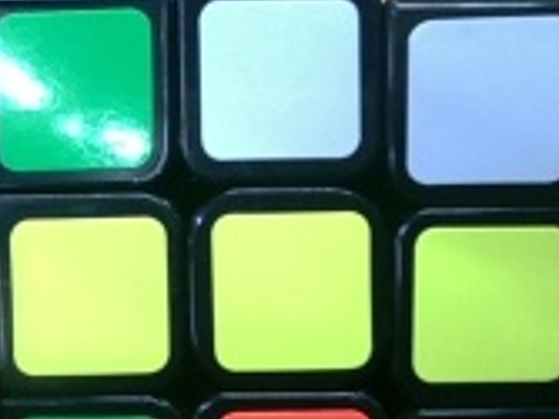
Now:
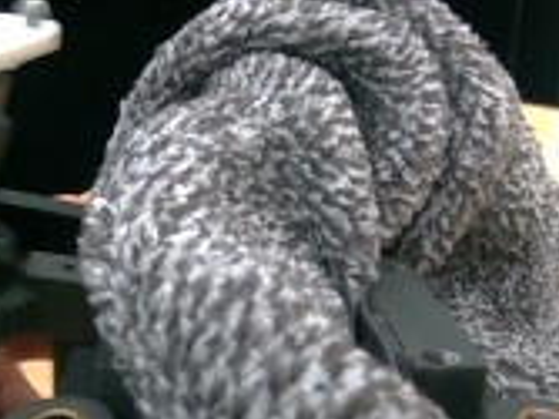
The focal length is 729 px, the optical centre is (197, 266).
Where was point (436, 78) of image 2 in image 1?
out of view
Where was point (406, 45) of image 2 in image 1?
out of view
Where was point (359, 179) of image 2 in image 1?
out of view
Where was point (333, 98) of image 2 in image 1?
out of view
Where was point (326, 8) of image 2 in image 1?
out of view
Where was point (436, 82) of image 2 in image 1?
out of view
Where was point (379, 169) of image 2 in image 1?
out of view
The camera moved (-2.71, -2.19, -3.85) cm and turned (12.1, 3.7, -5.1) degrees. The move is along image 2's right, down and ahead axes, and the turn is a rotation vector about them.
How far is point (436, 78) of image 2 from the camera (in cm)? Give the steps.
In image 1: out of view, so can't triangulate
Estimated depth ≈ 9.5 cm
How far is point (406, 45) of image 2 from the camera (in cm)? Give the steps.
In image 1: out of view, so can't triangulate
Estimated depth ≈ 9.4 cm
